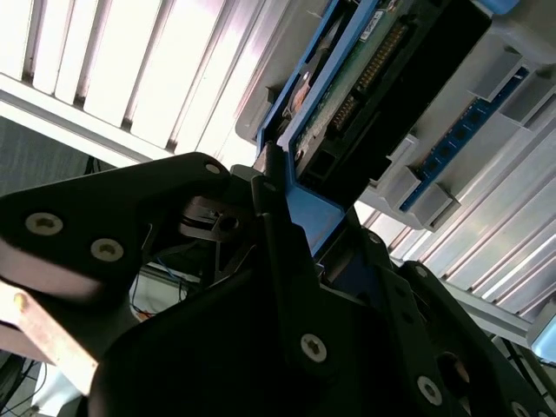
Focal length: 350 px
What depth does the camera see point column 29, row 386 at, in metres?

1.655 metres

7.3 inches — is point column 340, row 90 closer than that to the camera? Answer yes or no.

yes

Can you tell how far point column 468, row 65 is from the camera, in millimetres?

259 millimetres

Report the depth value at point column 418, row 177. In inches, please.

11.4 inches

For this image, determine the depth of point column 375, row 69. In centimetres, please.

11.0 centimetres

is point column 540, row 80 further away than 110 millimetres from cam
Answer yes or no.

yes

